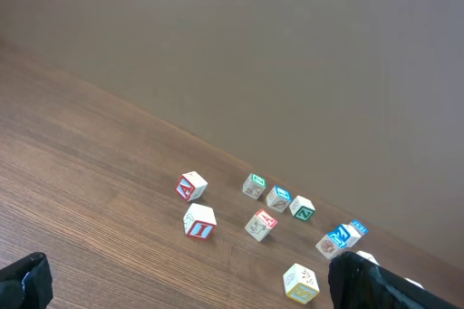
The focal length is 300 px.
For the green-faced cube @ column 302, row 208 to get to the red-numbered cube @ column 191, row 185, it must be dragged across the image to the left.
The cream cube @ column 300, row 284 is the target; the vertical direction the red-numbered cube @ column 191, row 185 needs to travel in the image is down.
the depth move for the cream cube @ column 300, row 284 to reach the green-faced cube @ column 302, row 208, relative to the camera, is farther
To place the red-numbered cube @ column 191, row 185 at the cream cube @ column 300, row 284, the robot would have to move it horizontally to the right in the image.
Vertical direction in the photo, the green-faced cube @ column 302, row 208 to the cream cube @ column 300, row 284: down.
